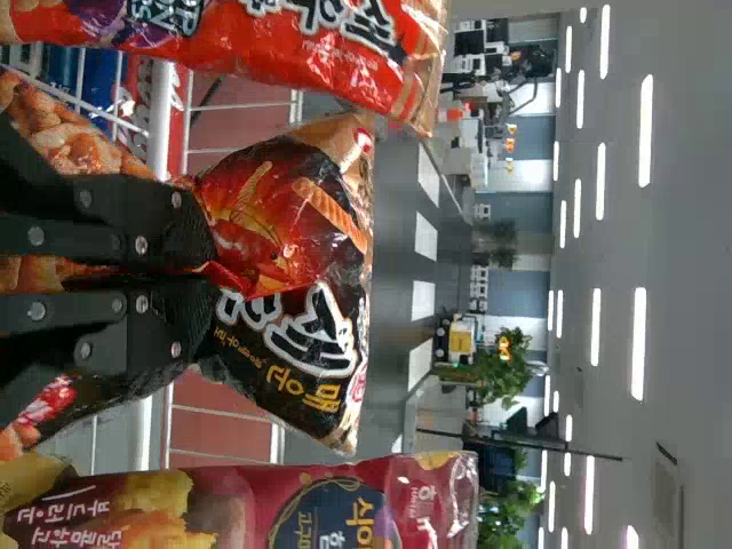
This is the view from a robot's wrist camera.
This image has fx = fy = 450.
Guess how far the bag located at (293, 236) is from the lens.
A. 31.2 cm B. 4.7 cm C. 16.5 cm D. 8.8 cm
C.
Please report the distance between the lens and the spot at pixel (392, 506).
A. 47.6 cm B. 11.5 cm C. 97.1 cm D. 23.4 cm
D.
Is the spot at pixel (18, 104) more remote from the camera than the spot at pixel (375, 464)?
A. Yes B. No
B.
camera to the spot at pixel (340, 253) distance pls
A. 9.3 cm B. 17.5 cm
B.
